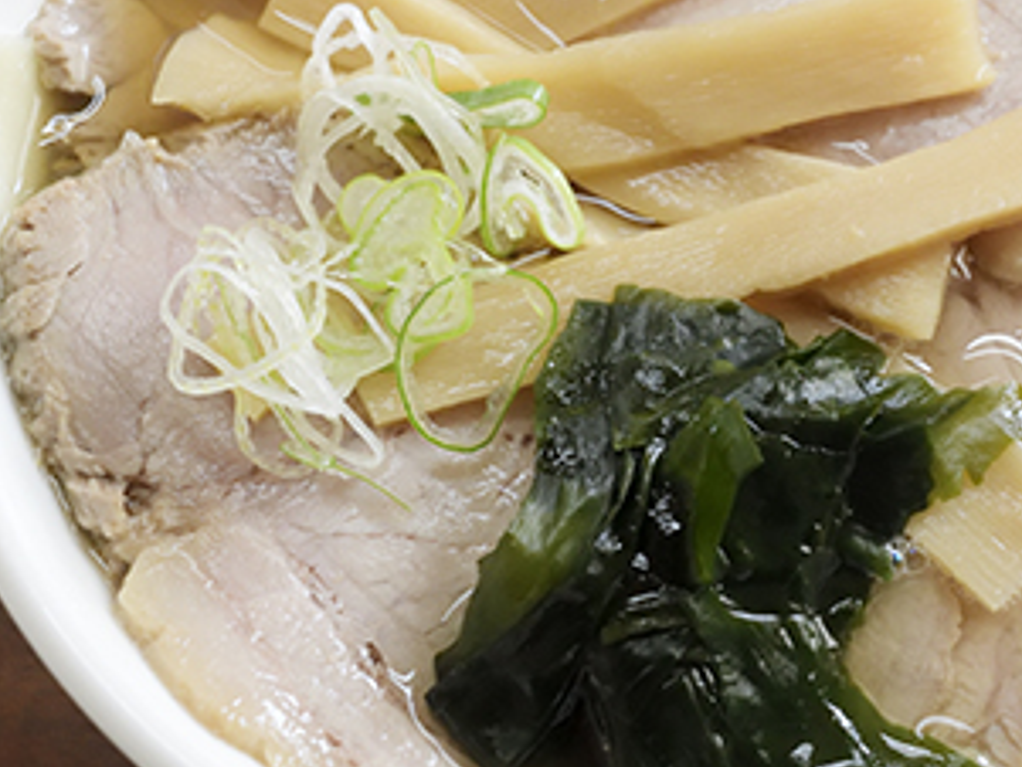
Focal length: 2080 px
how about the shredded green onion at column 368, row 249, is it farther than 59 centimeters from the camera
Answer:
No.
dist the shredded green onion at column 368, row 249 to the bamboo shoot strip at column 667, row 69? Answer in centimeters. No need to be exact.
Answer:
4 centimeters.
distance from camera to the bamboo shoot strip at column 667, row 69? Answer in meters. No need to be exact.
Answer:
0.24 meters.
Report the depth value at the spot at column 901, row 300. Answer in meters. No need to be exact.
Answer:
0.24 meters.
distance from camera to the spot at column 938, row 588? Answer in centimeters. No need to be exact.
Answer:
24 centimeters.
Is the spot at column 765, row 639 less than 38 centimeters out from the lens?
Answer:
Yes.
